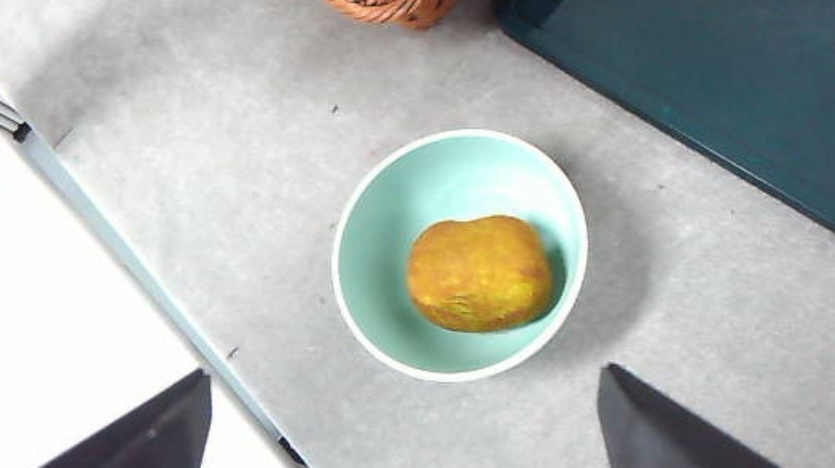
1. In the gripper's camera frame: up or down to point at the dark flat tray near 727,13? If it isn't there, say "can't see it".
up
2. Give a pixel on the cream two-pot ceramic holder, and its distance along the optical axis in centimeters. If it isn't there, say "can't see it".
can't see it
